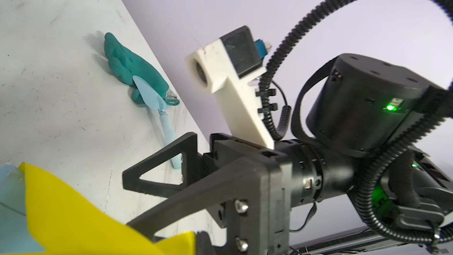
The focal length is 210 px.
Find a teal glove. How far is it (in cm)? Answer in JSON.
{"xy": [127, 65], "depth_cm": 40.5}
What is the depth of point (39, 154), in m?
0.220
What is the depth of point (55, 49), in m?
0.299
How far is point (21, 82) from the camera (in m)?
0.237
